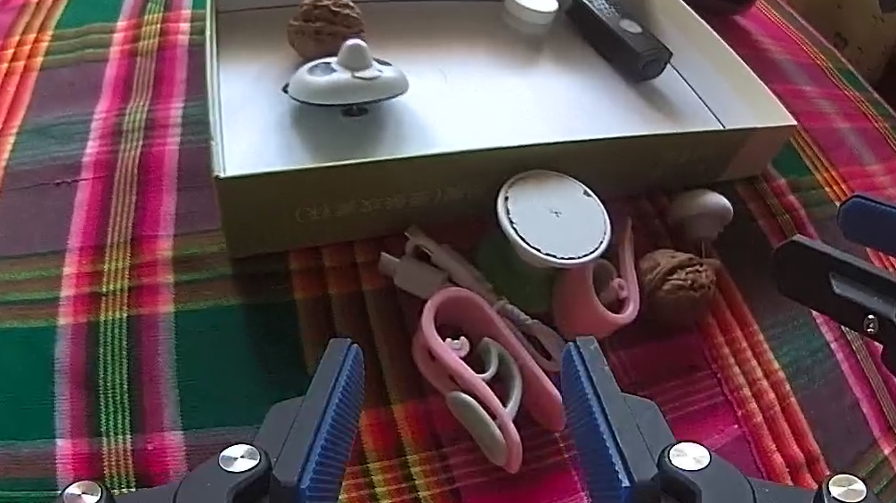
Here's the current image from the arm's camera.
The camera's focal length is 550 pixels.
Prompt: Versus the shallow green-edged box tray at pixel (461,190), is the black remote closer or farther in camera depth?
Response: Farther.

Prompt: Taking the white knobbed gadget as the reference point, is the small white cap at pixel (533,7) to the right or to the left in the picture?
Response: Right.

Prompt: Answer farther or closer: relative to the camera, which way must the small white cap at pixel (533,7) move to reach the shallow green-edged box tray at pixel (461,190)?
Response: Closer.

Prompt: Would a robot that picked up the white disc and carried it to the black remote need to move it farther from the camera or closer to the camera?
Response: Farther.

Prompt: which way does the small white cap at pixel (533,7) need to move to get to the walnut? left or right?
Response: Left.

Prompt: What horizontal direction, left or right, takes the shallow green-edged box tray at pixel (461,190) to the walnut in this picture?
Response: Left.

